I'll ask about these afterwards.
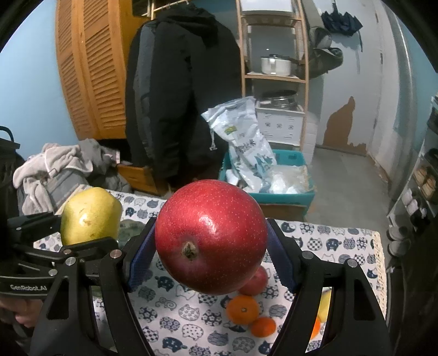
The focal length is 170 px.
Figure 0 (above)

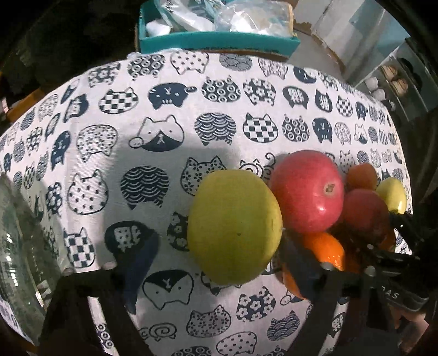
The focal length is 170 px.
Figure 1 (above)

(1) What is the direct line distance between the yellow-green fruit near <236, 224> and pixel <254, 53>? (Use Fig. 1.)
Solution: Approximately 36.5 cm
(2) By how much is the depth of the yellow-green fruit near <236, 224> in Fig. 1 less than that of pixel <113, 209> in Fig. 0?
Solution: 5.3 cm
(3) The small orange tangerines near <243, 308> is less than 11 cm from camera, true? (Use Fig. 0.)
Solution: No
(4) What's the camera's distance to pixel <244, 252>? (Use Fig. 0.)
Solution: Approximately 7.3 cm
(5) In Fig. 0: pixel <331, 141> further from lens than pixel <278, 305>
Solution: Yes
